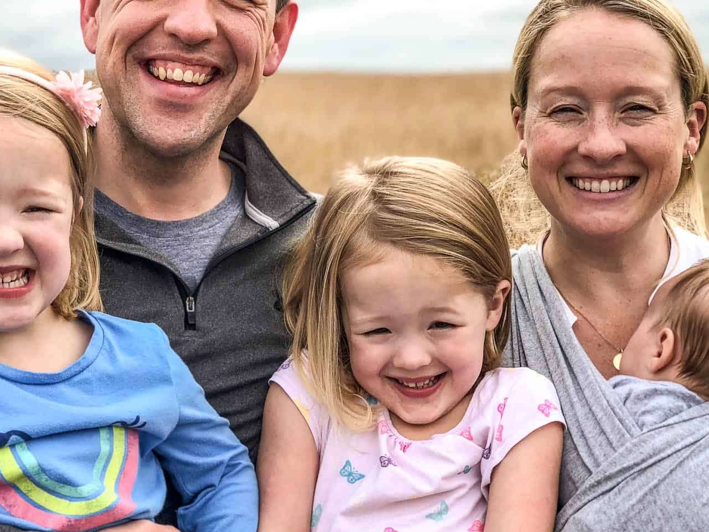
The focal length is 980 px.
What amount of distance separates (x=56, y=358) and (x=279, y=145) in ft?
37.1

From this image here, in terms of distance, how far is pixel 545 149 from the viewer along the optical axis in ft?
9.03

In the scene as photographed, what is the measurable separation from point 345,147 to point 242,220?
34.9 ft

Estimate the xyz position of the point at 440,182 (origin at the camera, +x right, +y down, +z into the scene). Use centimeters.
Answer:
(23, -22, 262)

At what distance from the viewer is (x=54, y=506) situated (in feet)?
7.22

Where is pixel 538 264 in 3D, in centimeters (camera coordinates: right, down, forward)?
(56, 0, 300)

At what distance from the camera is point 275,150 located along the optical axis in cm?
1273

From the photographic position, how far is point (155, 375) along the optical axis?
2367mm

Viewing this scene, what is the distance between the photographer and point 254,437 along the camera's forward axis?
279 cm

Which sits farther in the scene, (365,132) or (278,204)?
(365,132)

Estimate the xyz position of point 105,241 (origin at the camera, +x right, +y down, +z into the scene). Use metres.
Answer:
(-0.70, -0.07, 2.69)

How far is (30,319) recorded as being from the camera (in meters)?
2.14

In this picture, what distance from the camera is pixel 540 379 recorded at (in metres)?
2.63

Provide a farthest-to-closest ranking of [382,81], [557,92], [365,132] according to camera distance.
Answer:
[382,81]
[365,132]
[557,92]

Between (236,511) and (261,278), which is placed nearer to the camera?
(236,511)

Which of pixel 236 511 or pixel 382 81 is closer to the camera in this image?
pixel 236 511

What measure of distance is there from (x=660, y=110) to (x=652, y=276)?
1.73ft

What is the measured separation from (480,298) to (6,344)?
3.88 ft

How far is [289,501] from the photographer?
2.57m

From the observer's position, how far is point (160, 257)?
274 centimetres

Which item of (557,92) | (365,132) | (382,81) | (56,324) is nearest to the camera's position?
(56,324)

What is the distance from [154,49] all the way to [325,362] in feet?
3.58

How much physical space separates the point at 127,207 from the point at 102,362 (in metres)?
0.78
